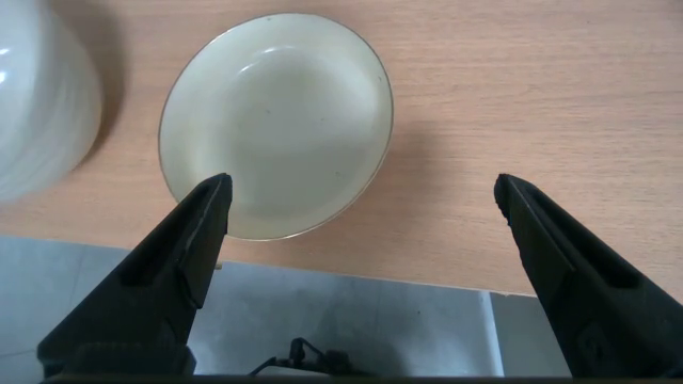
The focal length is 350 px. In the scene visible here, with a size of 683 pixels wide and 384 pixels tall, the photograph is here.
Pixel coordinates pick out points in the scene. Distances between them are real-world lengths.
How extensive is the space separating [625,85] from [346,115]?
0.584 ft

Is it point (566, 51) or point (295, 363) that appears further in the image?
point (295, 363)

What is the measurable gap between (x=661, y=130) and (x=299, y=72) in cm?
23.5

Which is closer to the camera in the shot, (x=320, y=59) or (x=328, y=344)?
(x=320, y=59)

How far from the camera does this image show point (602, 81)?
22.1 cm

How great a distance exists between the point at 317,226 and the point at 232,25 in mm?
190

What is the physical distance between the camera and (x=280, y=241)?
22.3 centimetres

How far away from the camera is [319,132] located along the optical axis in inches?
9.59

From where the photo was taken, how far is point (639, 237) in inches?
7.53

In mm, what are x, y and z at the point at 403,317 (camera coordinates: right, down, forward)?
(165, 332, 912)

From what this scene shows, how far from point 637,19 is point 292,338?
3.126ft

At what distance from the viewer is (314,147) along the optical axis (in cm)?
24.1

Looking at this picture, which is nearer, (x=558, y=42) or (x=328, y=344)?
(x=558, y=42)

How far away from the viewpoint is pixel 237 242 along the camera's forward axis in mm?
227

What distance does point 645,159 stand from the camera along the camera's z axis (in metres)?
0.203

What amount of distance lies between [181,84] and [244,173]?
0.079 meters

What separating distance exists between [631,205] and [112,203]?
0.339 meters

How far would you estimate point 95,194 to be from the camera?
260mm

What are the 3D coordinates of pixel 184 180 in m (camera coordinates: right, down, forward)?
(-0.109, -0.007, 0.241)

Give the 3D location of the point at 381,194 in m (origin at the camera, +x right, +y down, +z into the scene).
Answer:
(0.026, 0.003, 0.223)

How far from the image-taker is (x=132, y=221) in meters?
0.248
